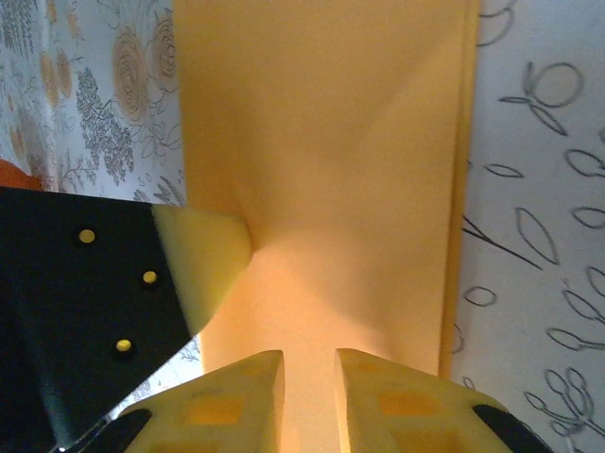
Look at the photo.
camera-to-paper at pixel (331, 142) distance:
9.6 centimeters
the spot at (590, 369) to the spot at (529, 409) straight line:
1.6 centimeters
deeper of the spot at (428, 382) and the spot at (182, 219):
The spot at (182, 219)
